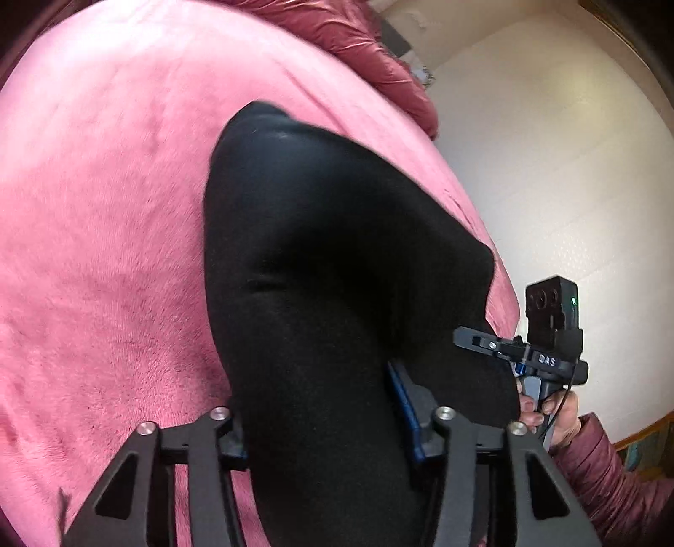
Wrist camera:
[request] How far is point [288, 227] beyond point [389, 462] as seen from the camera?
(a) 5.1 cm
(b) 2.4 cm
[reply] (b) 2.4 cm
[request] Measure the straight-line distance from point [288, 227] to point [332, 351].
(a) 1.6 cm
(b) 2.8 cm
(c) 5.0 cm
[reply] (c) 5.0 cm
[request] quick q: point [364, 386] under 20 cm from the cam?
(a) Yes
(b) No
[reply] (a) Yes
